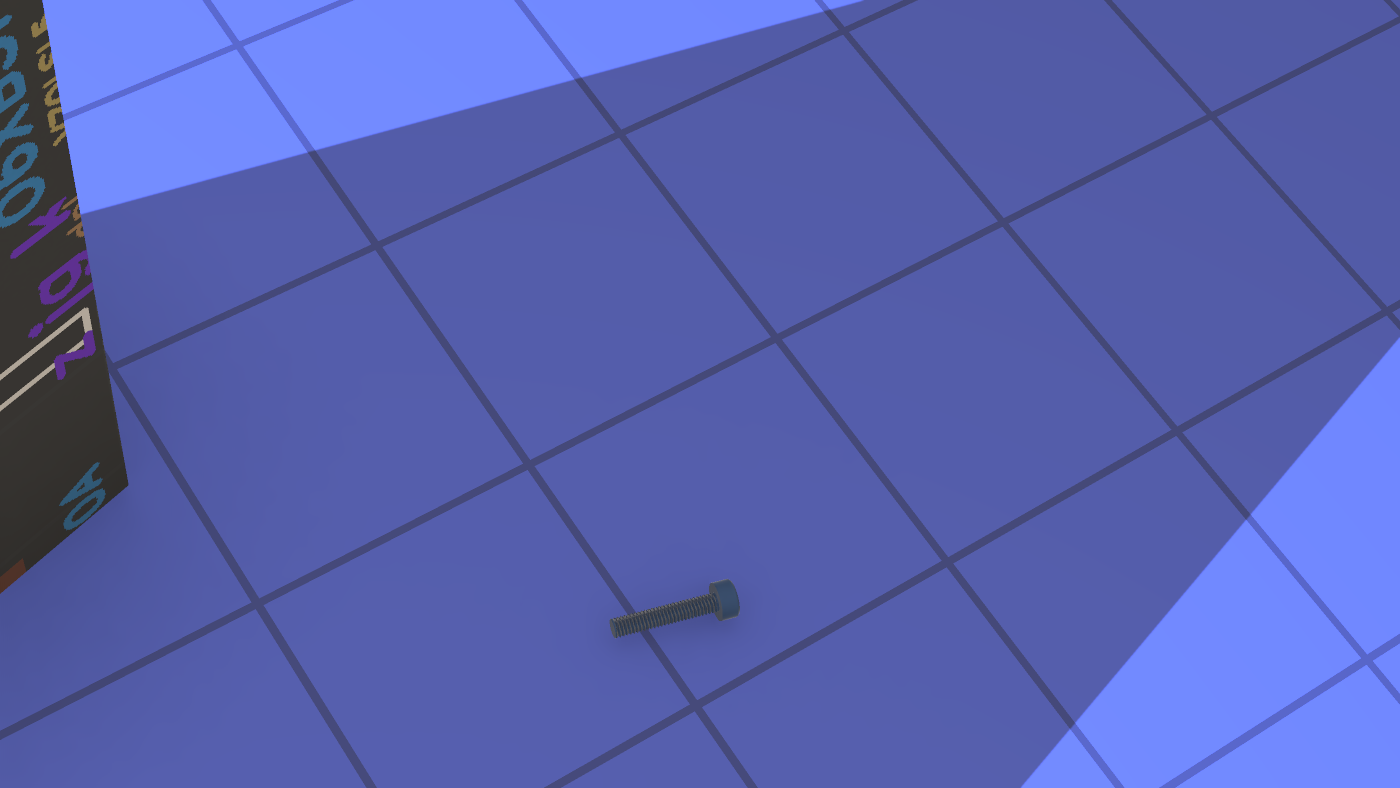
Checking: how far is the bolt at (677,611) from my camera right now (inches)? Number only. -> 13.7
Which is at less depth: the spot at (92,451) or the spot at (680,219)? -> spot at (92,451)
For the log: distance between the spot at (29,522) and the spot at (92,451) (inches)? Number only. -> 0.5
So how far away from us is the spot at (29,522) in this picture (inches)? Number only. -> 13.1
